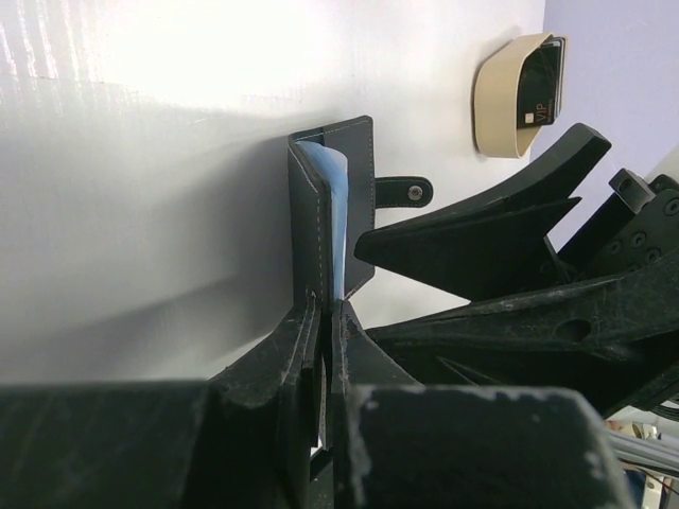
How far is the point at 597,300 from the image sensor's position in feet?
0.41

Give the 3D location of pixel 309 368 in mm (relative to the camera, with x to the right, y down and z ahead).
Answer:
(-6, 23, 85)

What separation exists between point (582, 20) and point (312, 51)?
624 mm

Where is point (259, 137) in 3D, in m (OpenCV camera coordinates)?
(-0.037, -0.054, 0.195)

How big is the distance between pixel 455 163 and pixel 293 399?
1.244ft

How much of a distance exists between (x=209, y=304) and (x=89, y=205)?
0.218 ft

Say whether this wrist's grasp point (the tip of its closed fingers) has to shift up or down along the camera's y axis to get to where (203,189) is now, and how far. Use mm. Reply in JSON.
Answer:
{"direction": "up", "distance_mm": 43}

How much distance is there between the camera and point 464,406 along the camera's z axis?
33 millimetres

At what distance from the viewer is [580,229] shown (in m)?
0.19

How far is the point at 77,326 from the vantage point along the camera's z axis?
0.460 ft

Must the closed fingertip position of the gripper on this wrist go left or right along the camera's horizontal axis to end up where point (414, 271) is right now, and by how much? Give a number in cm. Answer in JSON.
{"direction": "right", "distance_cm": 4.4}

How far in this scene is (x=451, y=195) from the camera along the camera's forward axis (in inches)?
16.05

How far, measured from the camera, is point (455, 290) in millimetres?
223

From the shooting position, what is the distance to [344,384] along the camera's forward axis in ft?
0.24

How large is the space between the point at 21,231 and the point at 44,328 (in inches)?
1.24

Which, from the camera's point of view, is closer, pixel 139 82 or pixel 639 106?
pixel 139 82

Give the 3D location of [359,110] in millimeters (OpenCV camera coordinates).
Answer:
(12, -88, 258)

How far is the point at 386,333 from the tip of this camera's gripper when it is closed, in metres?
0.03

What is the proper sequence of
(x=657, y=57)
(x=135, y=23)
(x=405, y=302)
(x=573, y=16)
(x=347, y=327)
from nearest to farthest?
(x=347, y=327) → (x=135, y=23) → (x=405, y=302) → (x=657, y=57) → (x=573, y=16)

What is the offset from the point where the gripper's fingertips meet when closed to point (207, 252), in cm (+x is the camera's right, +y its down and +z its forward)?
(-5.3, -1.7, 3.1)

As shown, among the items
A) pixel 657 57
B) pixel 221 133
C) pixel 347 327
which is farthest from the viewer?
pixel 657 57

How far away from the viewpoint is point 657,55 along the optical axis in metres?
0.59

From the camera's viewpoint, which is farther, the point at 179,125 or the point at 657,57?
the point at 657,57

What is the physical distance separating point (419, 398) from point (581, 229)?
18.9 cm

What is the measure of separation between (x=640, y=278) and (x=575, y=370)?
37mm

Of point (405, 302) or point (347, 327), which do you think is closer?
point (347, 327)

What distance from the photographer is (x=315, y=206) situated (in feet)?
0.46
